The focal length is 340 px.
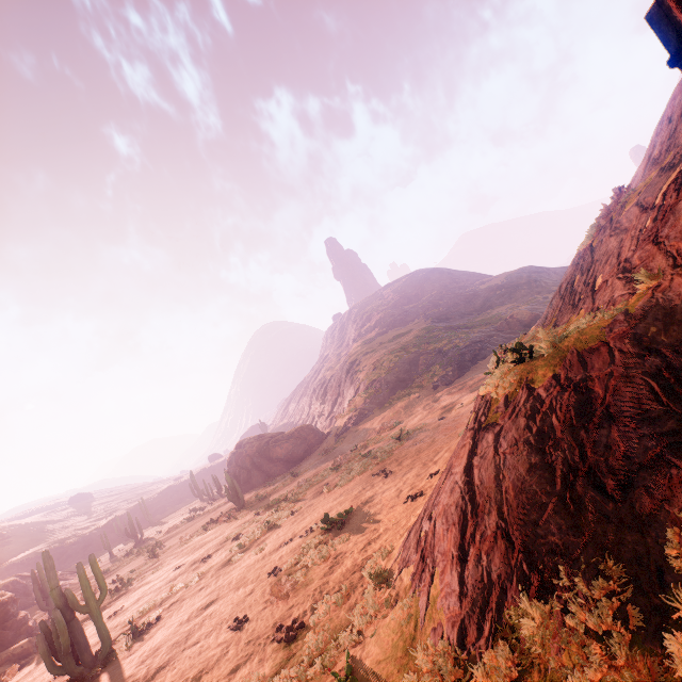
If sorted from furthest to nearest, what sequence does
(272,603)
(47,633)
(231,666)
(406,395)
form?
(406,395) → (47,633) → (272,603) → (231,666)

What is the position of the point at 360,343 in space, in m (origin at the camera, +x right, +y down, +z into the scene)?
(3.76, 0.51, 65.06)

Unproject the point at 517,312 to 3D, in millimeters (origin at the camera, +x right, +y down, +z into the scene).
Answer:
(21770, -3486, 42094)

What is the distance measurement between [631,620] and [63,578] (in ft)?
155

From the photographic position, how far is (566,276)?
11891 millimetres

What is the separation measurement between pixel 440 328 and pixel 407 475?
39.1m

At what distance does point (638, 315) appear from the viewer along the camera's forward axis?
16.9 ft

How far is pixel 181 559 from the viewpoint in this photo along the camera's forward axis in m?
19.0

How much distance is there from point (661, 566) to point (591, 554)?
2.03 ft

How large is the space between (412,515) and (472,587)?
14.6 ft

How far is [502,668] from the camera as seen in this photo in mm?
3965

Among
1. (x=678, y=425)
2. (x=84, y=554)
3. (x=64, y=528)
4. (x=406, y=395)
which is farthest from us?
(x=64, y=528)

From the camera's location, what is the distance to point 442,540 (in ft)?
18.8

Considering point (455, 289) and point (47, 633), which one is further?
point (455, 289)

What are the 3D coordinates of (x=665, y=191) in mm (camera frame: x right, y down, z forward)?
(6527, -3012, 6859)

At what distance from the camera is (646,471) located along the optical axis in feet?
13.6

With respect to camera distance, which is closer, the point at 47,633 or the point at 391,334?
the point at 47,633

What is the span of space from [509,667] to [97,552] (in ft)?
226

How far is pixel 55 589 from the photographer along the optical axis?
10.9 m

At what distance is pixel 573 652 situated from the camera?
12.1 feet

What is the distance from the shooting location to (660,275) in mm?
5512

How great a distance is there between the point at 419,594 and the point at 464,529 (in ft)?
4.78

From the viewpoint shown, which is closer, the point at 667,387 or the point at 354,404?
the point at 667,387
